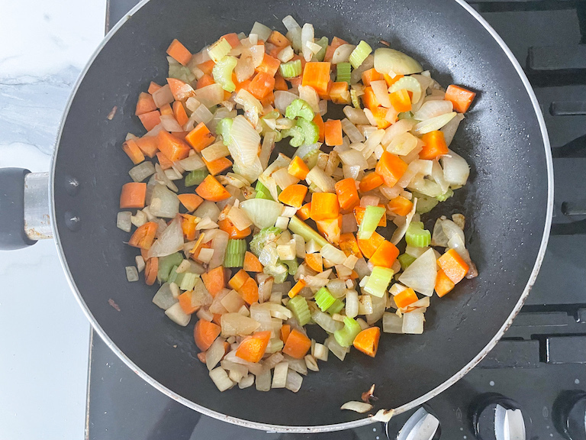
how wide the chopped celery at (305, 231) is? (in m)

Around 0.008 meters

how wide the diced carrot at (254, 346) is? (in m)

Around 0.017 meters

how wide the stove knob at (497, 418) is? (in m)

Around 0.034 meters

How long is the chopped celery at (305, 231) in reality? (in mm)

Around 29 millimeters

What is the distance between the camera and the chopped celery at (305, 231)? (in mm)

Around 384 millimeters

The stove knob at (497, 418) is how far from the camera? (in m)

Around 0.336 meters

